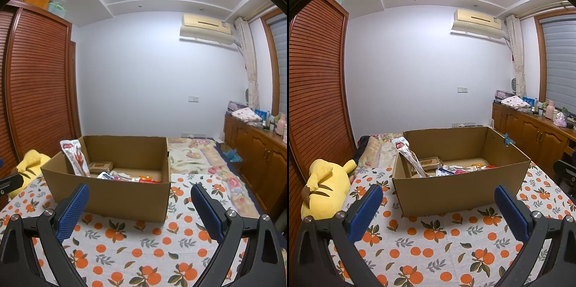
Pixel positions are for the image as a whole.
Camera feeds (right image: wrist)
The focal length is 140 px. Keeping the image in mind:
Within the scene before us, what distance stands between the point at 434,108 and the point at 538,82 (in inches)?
67.87

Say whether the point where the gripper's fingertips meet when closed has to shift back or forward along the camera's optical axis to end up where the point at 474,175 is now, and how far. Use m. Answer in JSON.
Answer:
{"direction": "forward", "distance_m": 0.108}

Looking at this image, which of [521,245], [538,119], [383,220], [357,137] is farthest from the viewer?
[357,137]

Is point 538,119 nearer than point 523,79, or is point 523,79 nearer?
point 538,119

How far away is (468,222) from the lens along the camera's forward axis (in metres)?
0.257

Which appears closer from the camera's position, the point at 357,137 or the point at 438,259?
the point at 438,259

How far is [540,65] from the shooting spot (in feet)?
4.023

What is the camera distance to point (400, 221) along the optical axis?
0.268 metres

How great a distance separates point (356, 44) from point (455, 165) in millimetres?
2317

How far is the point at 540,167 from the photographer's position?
120.5 centimetres

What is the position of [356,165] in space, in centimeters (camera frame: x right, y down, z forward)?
(-47.0, 13.3, 74.2)

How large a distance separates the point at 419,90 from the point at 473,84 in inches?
34.81

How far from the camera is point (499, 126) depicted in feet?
6.856

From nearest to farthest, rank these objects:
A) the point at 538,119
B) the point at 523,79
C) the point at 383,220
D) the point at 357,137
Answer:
the point at 383,220 < the point at 538,119 < the point at 523,79 < the point at 357,137

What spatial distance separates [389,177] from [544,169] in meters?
1.603

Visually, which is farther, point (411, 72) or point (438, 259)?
point (411, 72)

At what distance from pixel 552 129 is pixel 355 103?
2693 mm

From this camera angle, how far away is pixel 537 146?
124.4 centimetres

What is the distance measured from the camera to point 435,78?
191.0 centimetres

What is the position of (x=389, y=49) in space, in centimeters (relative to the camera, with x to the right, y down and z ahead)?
(-66.9, -141.6, 160.3)

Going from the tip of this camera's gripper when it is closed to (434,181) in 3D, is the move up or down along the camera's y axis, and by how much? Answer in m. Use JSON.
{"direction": "down", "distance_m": 0.028}

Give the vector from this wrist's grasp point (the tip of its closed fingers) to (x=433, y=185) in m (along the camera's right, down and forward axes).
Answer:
(-0.005, 0.037, 0.105)

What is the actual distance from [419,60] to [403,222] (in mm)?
2064

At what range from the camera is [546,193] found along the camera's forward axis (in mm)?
285

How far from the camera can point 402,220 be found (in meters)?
0.268

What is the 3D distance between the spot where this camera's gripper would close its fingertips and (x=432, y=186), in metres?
0.114

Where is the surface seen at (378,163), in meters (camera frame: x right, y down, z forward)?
(-0.389, 0.141, 0.925)
